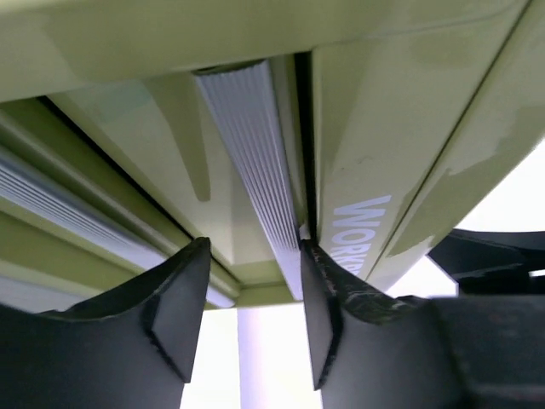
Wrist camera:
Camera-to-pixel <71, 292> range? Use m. 0.189
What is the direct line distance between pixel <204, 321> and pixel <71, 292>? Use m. 0.257
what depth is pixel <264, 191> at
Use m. 0.095
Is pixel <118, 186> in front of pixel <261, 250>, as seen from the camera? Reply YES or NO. YES
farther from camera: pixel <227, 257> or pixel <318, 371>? pixel <227, 257>
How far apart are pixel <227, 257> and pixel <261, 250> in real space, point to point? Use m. 0.025
